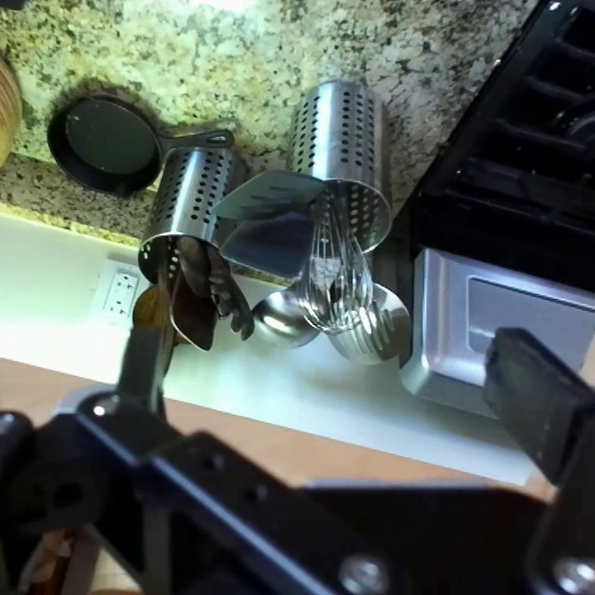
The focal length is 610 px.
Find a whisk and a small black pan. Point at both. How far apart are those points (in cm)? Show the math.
Whisk: pixel (334, 275), depth ≈ 68.4 cm
Small black pan: pixel (110, 149), depth ≈ 84.4 cm
Gap in the image plane ≈ 33.4 cm
Depth gap = 84.4 - 68.4 = 16.0 cm
Straight-line distance = √(gap in the image plane² + depth gap²) = √(33.4² + 16.0²) = 37.0 cm
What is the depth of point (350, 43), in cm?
68.8
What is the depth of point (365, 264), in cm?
65.6
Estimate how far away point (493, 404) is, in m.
0.160
